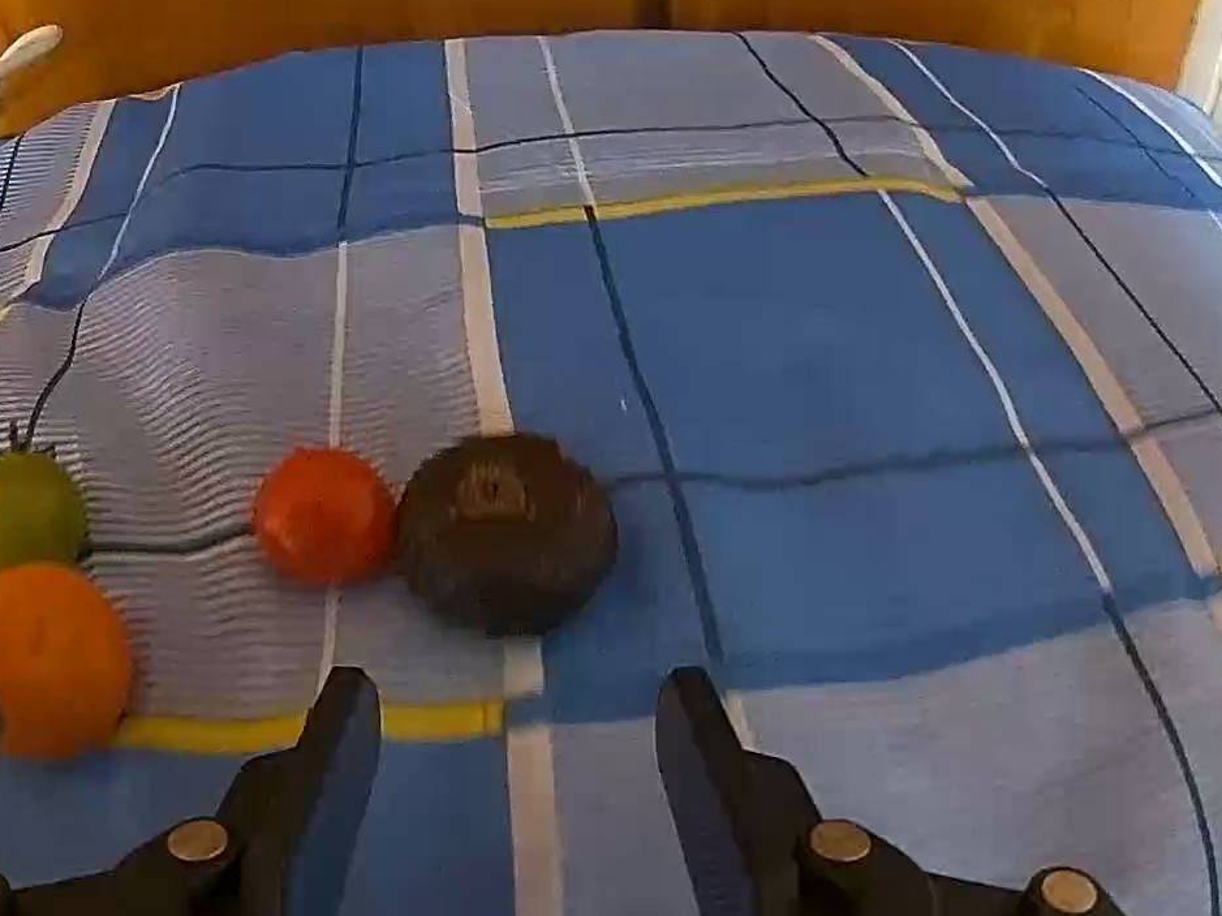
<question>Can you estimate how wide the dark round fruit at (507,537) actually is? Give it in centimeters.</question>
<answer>Something like 4.2 cm.</answer>
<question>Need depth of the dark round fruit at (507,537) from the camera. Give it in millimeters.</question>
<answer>Approximately 146 mm.</answer>
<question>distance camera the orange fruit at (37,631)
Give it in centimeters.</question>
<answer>The depth is 13.1 cm.</answer>
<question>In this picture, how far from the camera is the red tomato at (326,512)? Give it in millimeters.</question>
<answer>154 mm or so.</answer>
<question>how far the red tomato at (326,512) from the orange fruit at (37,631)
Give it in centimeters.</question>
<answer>They're about 6.3 cm apart.</answer>
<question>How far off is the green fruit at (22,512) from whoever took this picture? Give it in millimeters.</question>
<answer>Its depth is about 156 mm.</answer>
